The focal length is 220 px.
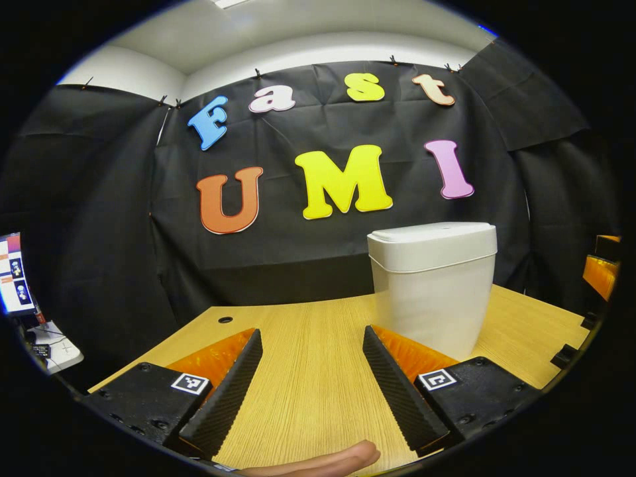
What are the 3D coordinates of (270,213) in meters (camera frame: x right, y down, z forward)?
(-0.172, -0.104, 0.756)

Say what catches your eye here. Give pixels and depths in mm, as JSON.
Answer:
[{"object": "wooden desk", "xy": [303, 371], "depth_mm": 326}, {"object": "white bin", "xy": [432, 288], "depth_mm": 241}]

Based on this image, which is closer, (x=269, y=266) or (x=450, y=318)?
(x=450, y=318)

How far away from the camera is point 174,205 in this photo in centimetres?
72.2

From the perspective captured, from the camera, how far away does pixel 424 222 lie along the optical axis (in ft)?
2.320

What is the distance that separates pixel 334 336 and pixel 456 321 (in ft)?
0.969

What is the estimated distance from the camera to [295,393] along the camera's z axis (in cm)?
26.3

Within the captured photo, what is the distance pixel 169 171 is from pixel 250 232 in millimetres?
508

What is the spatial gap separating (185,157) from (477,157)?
1.276 m

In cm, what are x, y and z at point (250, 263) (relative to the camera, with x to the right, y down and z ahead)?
(-24.5, 10.1, 73.3)

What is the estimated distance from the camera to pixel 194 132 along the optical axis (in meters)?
0.728

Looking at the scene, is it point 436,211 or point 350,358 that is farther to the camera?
point 436,211

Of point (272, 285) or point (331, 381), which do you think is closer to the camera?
point (331, 381)

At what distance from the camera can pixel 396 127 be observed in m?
0.731

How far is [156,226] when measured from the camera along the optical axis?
2.319ft

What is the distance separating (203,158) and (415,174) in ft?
2.801

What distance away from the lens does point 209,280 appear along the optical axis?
28.80 inches

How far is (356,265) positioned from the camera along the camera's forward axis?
0.709m
